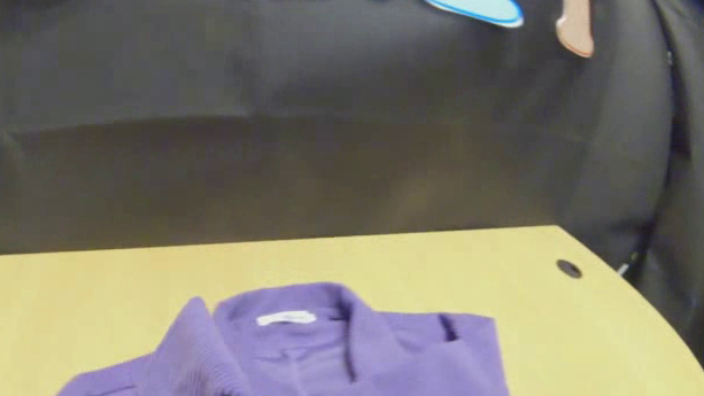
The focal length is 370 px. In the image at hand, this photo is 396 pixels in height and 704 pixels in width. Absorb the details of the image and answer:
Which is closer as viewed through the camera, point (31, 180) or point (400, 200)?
point (31, 180)

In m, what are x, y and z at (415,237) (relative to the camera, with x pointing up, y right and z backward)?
(-0.065, 0.100, -0.569)

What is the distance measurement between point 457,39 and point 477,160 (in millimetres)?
212

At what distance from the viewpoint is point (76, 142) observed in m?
0.34

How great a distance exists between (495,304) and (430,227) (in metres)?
0.20

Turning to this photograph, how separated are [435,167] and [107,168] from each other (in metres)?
0.45

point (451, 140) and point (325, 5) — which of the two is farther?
point (451, 140)

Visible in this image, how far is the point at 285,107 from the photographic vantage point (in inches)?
16.53

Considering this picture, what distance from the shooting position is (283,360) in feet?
0.84

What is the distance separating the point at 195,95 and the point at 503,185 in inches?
20.06

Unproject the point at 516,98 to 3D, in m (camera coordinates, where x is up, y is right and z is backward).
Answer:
(0.187, 0.275, -0.535)

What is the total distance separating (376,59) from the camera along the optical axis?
43.2cm

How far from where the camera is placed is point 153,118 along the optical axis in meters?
0.36

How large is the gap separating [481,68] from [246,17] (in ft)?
1.08

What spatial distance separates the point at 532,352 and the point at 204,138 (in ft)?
1.53

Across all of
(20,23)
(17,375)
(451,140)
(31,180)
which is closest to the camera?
(17,375)

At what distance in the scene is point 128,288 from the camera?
0.33 meters

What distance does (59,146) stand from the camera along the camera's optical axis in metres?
0.33

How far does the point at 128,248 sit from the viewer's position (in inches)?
16.54

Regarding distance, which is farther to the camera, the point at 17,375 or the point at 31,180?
the point at 31,180

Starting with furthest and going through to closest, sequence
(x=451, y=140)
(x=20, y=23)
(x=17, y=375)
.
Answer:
(x=451, y=140) → (x=20, y=23) → (x=17, y=375)

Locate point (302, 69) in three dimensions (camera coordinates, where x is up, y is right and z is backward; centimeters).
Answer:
(17.2, -4.7, -40.6)

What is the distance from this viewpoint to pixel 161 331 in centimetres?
28.6
